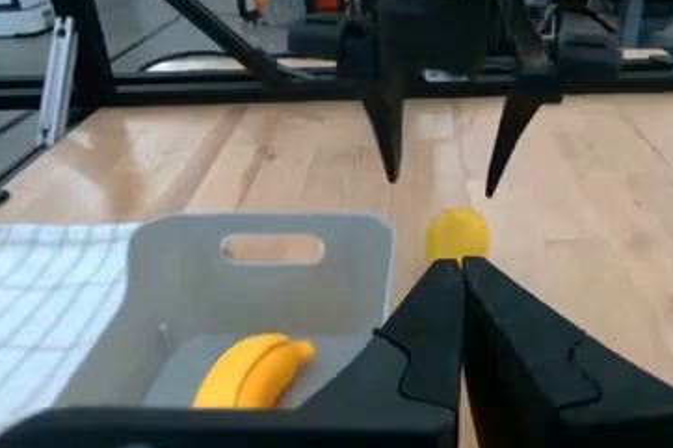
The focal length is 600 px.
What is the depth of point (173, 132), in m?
0.636
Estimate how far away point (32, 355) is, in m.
0.324
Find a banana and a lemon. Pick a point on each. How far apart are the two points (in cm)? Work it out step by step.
Banana: at (253, 372), depth ≈ 28.9 cm
Lemon: at (460, 235), depth ≈ 38.2 cm
Offset in the image plane ≈ 12.3 cm
Depth offset = 38.2 - 28.9 = 9.3 cm
Total distance = √(offset in the image plane² + depth offset²) = √(12.3² + 9.3²) = 15.4 cm
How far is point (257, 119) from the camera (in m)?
0.663
